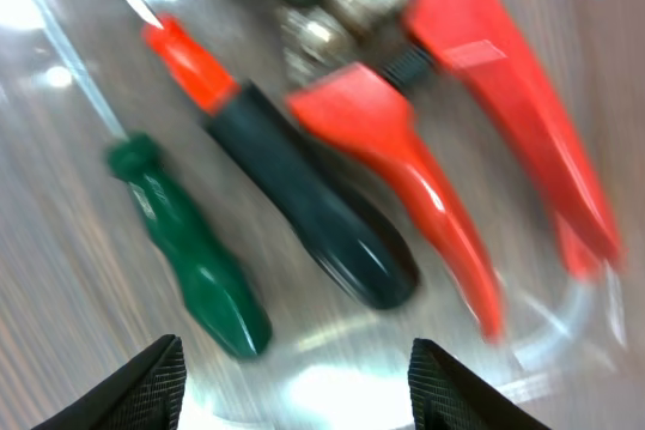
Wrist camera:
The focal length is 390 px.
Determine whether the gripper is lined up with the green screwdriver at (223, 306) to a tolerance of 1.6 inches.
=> yes
